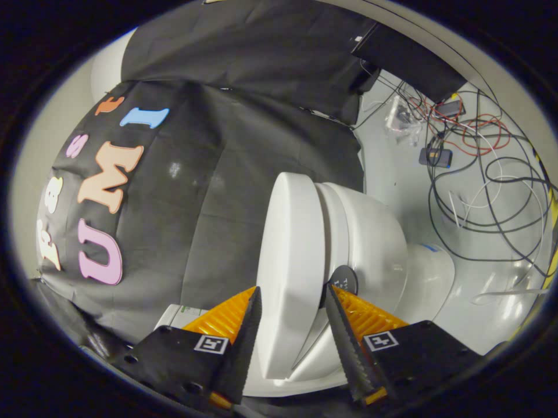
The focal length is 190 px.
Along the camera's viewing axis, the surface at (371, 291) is 5.7 in out.
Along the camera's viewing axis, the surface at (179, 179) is 26.6 in out.
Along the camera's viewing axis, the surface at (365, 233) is 6.7 in out.
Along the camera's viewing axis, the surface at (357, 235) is 6.7 in out.
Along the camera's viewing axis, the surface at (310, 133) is 34.1 in out.
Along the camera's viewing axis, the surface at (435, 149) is 14.5 in out.
